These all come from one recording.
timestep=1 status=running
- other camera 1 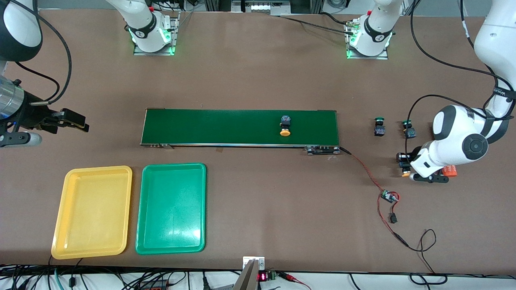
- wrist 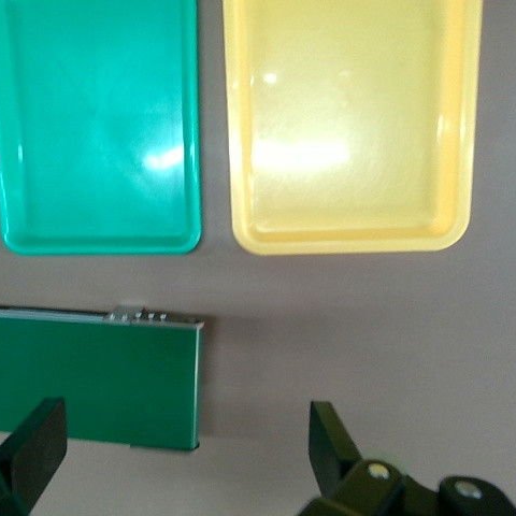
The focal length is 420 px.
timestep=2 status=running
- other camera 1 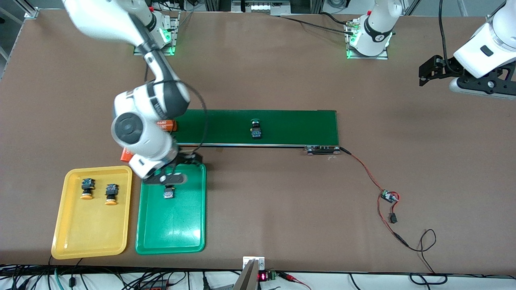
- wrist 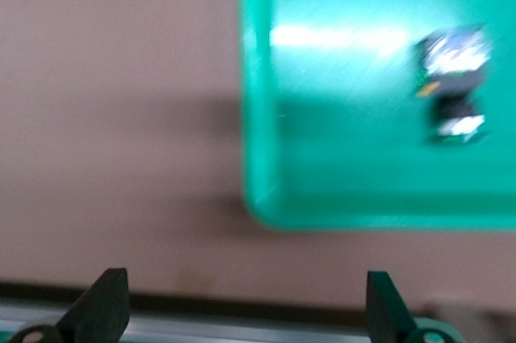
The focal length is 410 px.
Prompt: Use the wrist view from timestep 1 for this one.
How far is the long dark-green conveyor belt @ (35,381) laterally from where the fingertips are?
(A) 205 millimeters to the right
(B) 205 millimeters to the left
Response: B

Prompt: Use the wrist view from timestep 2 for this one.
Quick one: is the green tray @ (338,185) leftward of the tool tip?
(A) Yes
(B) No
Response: B

